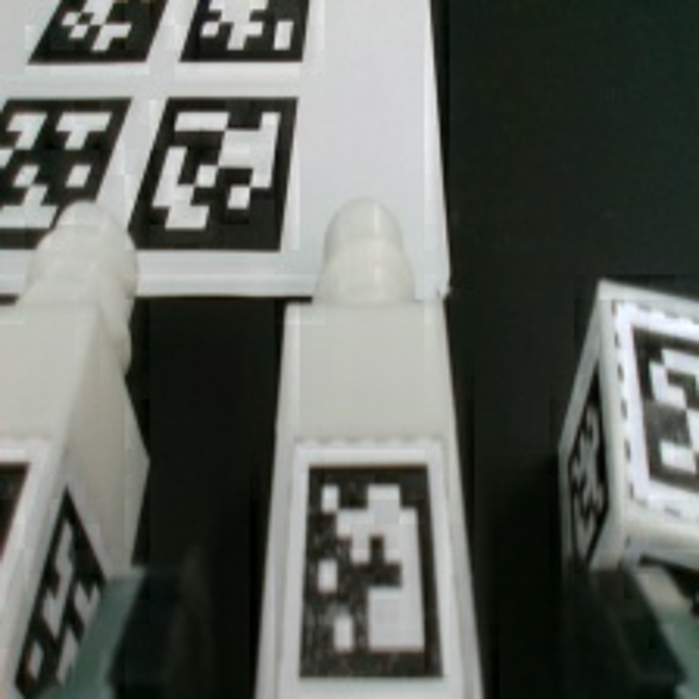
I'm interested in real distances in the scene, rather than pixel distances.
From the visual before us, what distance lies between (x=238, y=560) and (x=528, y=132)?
0.12 m

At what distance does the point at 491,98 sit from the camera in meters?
0.18

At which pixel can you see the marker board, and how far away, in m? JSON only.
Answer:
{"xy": [188, 126], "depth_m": 0.174}

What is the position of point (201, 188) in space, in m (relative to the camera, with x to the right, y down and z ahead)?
(-0.049, -0.028, 0.159)

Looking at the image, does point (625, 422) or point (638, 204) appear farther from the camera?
point (638, 204)

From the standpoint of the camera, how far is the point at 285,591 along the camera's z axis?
2.72 inches

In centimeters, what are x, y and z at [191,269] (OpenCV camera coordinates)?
(-4.7, -1.2, 14.4)

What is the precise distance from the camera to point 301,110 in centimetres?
17.6

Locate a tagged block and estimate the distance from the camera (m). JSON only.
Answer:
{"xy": [641, 422], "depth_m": 0.082}

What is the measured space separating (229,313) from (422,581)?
0.277 feet

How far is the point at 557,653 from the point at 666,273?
0.08 m

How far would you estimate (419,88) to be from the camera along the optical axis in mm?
179

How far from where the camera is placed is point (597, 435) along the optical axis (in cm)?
8.8

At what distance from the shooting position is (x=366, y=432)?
8.0 centimetres

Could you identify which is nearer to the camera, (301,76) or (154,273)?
(154,273)

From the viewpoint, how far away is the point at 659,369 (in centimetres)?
8.7

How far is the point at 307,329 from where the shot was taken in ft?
0.30

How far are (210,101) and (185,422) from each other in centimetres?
8.5

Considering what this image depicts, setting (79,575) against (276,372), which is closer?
(79,575)
